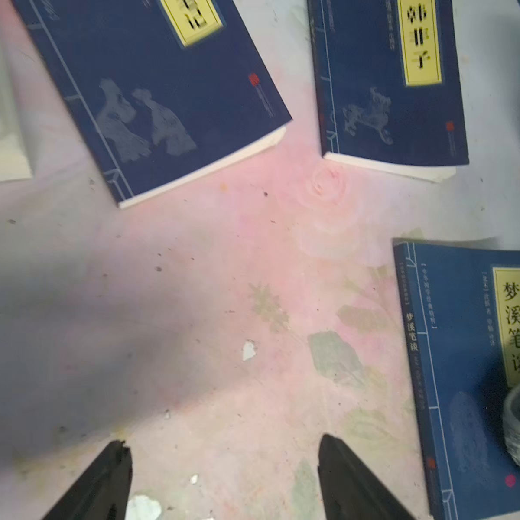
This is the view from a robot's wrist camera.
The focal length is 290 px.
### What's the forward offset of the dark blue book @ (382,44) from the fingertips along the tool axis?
Still 0.258 meters.

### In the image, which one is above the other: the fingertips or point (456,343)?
Point (456,343) appears above the fingertips in the image.

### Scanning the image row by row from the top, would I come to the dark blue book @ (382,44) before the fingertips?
Yes.

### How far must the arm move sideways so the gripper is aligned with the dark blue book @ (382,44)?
0.142 meters to the right, more or less.

